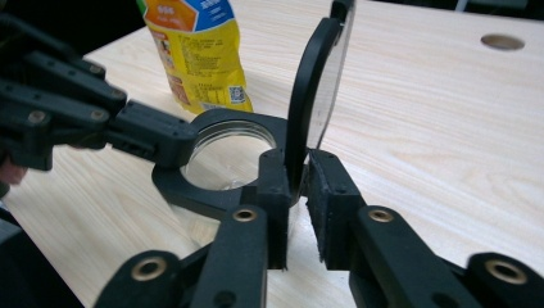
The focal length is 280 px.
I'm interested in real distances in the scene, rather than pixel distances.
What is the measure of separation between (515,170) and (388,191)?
0.365 ft

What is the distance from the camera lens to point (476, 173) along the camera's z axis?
23.5 cm

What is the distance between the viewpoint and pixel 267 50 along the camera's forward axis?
417 mm

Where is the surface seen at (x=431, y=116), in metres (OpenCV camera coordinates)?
(0.167, -0.039, 0.288)

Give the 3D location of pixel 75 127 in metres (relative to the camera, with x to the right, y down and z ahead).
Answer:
(-0.092, -0.012, 0.129)

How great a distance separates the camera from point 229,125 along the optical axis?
0.591 feet

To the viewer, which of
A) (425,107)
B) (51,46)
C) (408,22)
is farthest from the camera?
(408,22)

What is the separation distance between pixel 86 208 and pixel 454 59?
451mm

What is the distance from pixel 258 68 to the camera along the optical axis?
385mm

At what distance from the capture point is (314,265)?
19.5 centimetres

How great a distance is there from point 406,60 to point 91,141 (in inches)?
14.56

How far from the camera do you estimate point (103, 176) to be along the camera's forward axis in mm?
272

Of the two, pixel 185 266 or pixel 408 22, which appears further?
pixel 408 22

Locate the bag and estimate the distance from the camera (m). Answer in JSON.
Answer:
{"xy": [195, 53], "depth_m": 0.250}

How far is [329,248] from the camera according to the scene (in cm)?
7.8

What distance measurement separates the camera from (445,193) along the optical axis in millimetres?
225

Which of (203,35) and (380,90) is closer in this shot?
(203,35)

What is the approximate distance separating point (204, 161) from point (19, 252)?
0.312m
